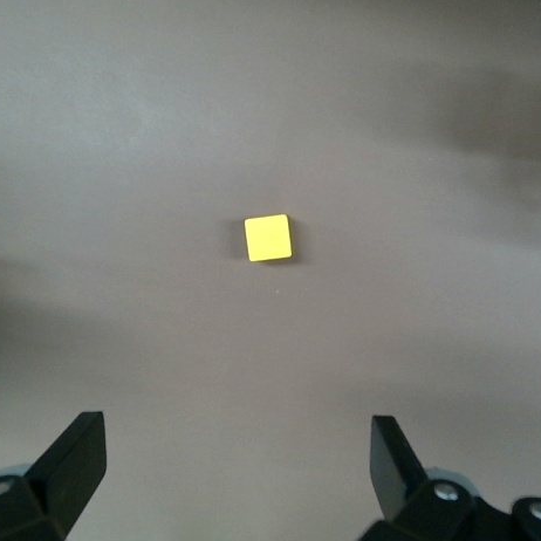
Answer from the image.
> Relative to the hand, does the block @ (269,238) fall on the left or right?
right
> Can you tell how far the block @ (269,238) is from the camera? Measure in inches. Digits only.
21.0
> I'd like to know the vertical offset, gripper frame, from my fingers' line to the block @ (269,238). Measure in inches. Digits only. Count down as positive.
-1.7
